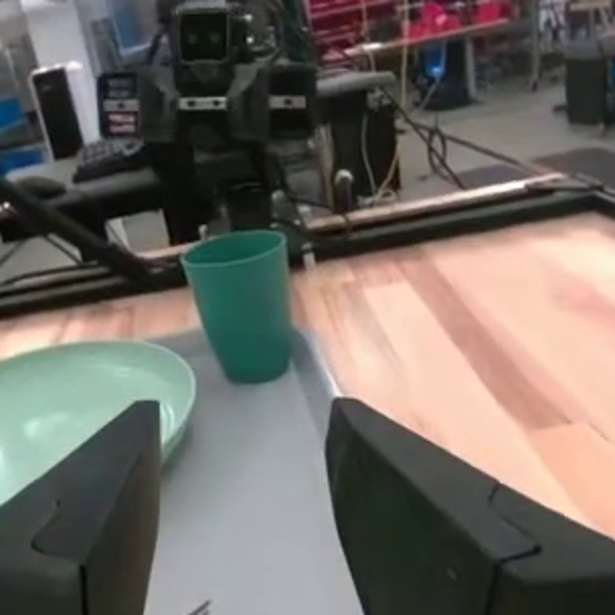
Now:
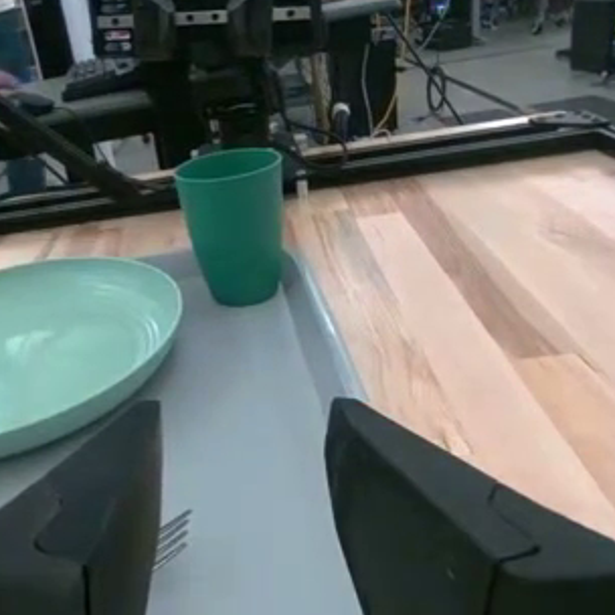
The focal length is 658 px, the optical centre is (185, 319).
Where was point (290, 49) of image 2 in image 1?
[288, 134]
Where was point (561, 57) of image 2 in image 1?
[558, 112]
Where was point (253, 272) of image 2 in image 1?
[264, 349]
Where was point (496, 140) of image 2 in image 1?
[495, 207]
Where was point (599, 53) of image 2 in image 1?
[595, 107]
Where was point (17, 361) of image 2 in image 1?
[35, 445]
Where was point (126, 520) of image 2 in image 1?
on the gripper
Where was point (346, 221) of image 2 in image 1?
[354, 292]
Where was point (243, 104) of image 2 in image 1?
[247, 183]
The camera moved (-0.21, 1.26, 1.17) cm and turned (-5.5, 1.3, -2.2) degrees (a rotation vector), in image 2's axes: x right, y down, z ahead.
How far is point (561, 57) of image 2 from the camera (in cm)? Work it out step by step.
In image 1: (558, 112)
Lens distortion: small
Corrected for the turn = (558, 112) rotated by (5.5, -1.3, 2.2) degrees = (560, 58)
Shift in x = 560 − 561 = -1 px, too small to triangulate
Estimated depth ≈ 476.1 cm
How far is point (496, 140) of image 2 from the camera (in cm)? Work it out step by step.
In image 1: (495, 207)
Lens distortion: small
Corrected for the turn = (495, 207) rotated by (5.5, -1.3, 2.2) degrees = (488, 154)
Shift in y = 154 − 140 = 14 px
Pixels from centre = 154 − 319 = -165 px
Depth = (focal length × move down − pixels from centre × move ahead) / shift = (658 × 1.26 − (-165) × 1.17) / 14 = (829.08 − (-193.05)) / 14 = 1022.13 / 14 = 73.0 cm
